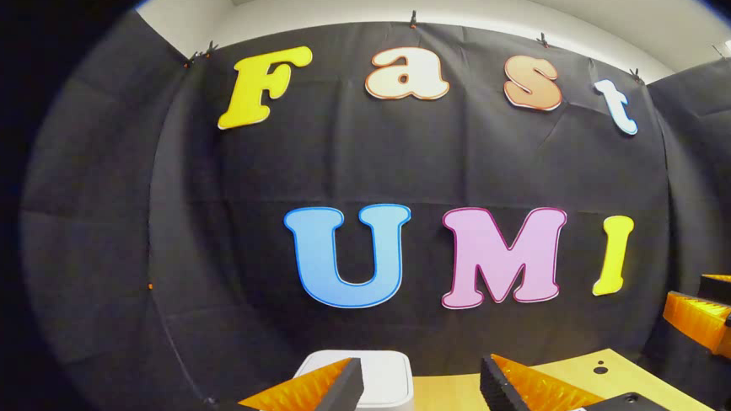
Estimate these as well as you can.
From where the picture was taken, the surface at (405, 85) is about 0.703 metres away.
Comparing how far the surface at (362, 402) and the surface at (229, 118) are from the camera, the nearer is the surface at (362, 402).
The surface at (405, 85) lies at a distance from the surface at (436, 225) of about 0.461 metres.
